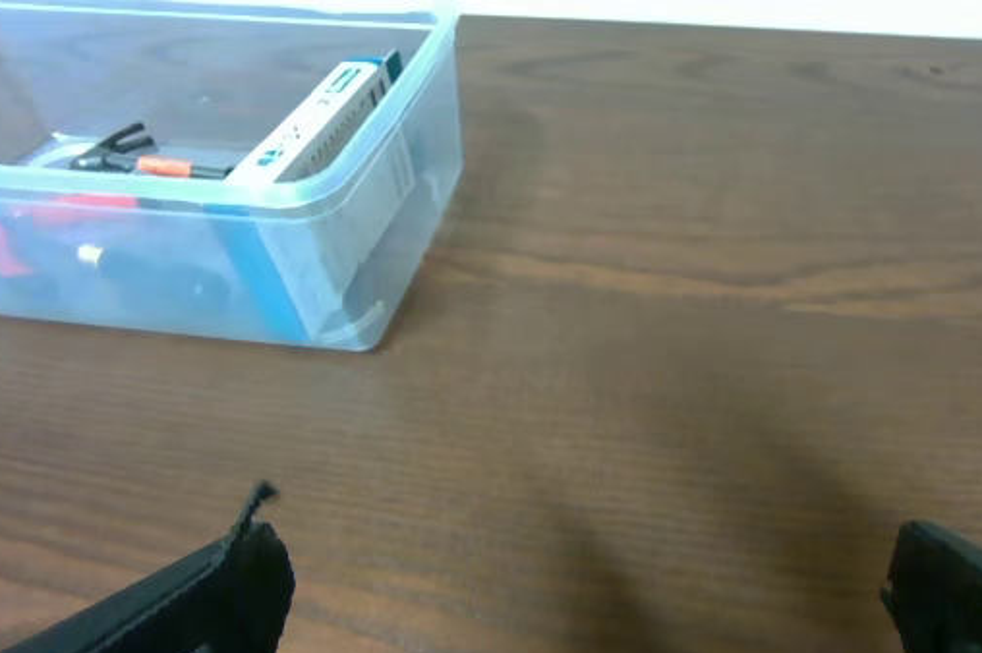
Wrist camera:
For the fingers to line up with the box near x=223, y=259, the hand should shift 0.147 m left.
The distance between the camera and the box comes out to 0.252 m.
